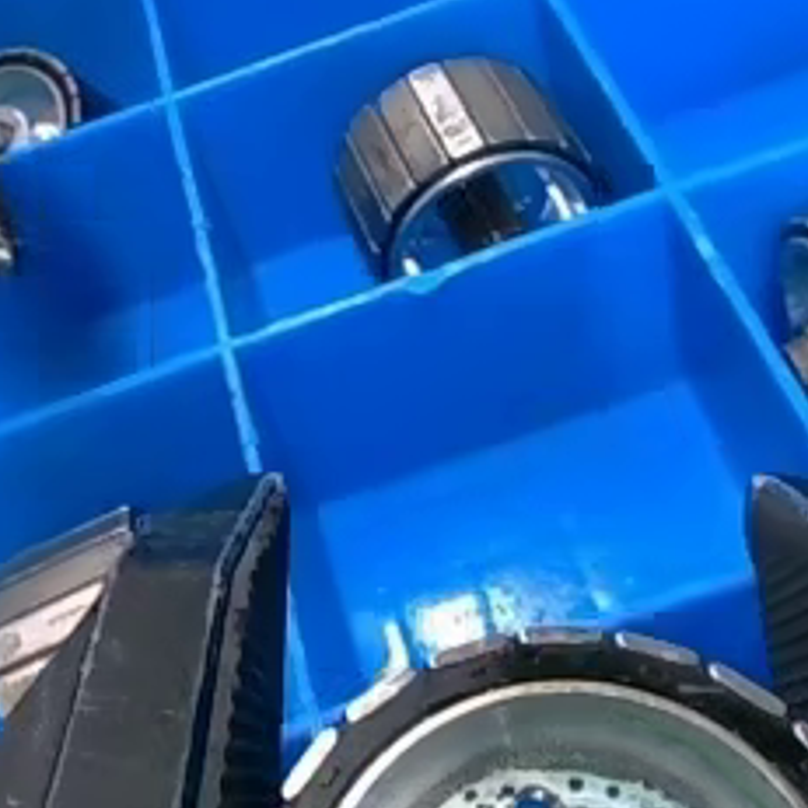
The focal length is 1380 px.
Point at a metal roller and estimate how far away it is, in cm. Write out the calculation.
Location: (463, 162)
Opposite edges: (345, 196), (559, 119)
Size in pixels = sqrt((559 - 345)^2 + (196 - 119)^2) = 227 px
Real size: about 3.0 cm
Distance from the camera = focal length * real size / size in pixels = 1380 * 3.0 / 227 = 18.2 cm
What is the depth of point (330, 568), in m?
0.17
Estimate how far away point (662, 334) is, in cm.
17.0
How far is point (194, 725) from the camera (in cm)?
7.0
